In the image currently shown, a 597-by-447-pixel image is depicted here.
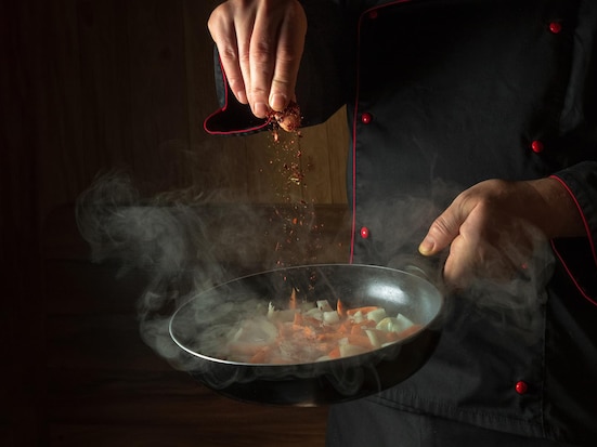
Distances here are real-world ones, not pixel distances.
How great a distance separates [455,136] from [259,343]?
0.43 metres

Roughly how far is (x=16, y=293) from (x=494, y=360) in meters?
1.25

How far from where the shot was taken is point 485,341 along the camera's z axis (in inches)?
40.1

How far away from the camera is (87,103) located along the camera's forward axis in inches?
68.9

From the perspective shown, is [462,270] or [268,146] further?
[268,146]

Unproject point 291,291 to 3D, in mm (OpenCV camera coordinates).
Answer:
(-10, 103, 1022)

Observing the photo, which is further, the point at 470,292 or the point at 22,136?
the point at 22,136

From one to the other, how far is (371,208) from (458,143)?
0.59 feet

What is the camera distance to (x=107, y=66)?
5.71ft

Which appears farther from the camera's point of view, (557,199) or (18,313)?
(18,313)

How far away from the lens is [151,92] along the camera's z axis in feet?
5.76

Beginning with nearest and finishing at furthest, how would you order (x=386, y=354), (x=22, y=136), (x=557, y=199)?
(x=386, y=354)
(x=557, y=199)
(x=22, y=136)

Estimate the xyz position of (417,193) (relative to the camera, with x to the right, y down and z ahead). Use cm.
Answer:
(19, -5, 106)

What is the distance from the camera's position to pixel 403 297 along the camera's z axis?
960mm

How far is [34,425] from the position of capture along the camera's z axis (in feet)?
5.99

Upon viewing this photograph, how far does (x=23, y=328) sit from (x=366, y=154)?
3.67 feet

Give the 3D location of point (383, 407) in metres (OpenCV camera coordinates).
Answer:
(0.14, 0.31, 1.12)

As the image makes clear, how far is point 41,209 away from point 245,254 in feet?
1.78

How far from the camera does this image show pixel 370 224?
3.67ft

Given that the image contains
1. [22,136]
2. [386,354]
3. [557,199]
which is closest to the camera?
[386,354]

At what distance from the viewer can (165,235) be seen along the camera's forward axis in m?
1.84

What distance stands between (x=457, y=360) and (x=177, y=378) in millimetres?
920

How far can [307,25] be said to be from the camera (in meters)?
1.04
